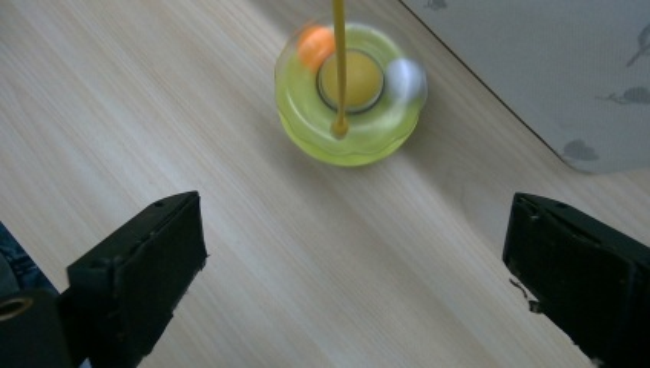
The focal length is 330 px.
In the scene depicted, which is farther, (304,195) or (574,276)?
(304,195)

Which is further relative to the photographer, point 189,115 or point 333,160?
point 189,115

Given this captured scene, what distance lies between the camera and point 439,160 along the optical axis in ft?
0.758

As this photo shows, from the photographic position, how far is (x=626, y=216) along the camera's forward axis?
0.738 ft

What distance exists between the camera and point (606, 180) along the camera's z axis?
0.227m

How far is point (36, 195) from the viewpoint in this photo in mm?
237

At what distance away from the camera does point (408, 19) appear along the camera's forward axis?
0.241 meters

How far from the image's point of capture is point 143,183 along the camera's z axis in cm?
23.5

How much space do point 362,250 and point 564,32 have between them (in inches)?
6.40

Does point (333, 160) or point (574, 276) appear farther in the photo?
point (333, 160)

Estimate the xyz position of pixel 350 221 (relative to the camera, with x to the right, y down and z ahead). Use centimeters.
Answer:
(1.8, 2.6, 22.9)

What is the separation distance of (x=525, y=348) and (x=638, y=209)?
0.402ft

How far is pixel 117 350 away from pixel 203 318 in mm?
181

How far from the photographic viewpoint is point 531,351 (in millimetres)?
218

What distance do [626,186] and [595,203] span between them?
24mm

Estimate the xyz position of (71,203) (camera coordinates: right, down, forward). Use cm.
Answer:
(-18.0, 1.4, 23.5)

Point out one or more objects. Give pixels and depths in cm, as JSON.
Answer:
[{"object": "toy", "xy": [348, 92], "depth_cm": 17.6}, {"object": "bin", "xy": [552, 69], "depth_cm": 17.7}]

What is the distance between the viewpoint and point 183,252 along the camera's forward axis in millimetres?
81
